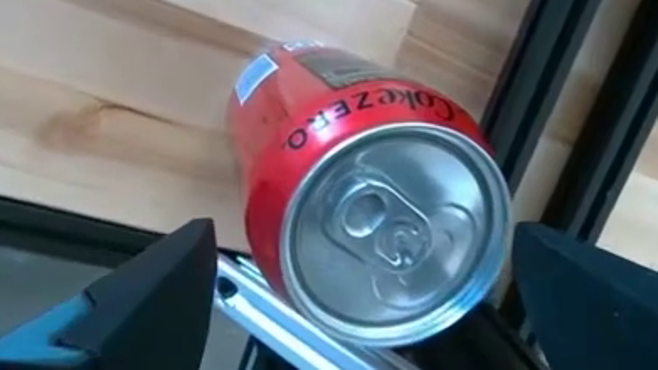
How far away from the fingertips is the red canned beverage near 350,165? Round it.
2 centimeters
